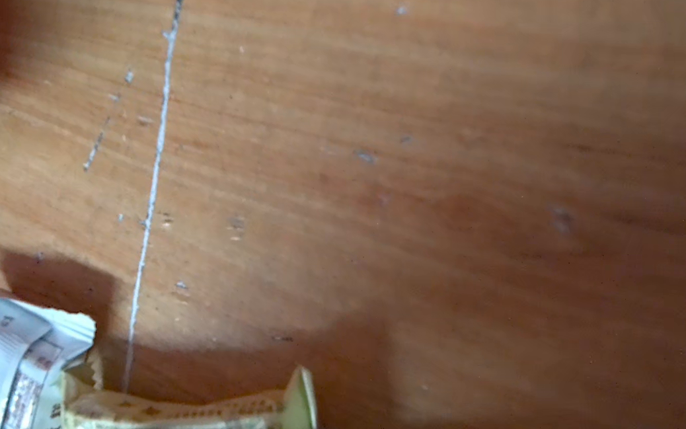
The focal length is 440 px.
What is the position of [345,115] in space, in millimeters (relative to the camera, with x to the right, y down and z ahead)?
(-1, -20, 104)

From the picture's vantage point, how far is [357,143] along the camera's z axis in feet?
0.338

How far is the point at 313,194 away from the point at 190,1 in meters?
0.059

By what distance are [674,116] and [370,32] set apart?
5.4 cm

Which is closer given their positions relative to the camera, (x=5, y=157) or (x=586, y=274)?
(x=586, y=274)

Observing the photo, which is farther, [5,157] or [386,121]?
[5,157]

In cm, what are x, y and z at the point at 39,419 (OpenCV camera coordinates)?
(-8.5, 5.4, 10.6)

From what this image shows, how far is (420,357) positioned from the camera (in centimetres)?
9.7

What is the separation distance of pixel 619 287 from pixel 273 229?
6.5 centimetres

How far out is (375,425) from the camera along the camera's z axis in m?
0.098

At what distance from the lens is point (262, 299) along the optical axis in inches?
4.15

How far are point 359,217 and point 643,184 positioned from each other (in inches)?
1.88

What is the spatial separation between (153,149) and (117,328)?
0.161 feet

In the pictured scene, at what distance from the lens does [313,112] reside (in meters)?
0.105

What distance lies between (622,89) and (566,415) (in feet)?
0.179

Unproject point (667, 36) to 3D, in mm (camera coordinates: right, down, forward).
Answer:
(52, -27, 93)

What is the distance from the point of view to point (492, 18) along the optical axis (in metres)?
0.099

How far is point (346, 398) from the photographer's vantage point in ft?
0.328

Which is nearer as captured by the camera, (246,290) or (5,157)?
(246,290)

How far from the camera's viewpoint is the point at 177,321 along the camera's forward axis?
0.362 feet

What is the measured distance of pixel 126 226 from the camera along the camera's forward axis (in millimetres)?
116
